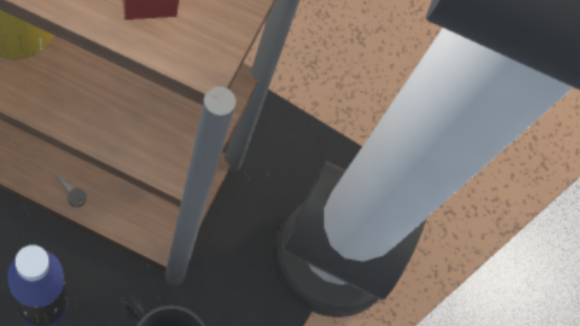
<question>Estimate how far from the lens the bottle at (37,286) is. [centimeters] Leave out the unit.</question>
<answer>83.9</answer>
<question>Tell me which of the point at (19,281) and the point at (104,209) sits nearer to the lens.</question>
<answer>point at (19,281)</answer>
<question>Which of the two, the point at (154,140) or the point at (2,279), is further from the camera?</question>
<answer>point at (2,279)</answer>
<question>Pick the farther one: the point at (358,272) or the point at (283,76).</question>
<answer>point at (283,76)</answer>
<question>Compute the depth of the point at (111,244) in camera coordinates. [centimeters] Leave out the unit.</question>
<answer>100.2</answer>
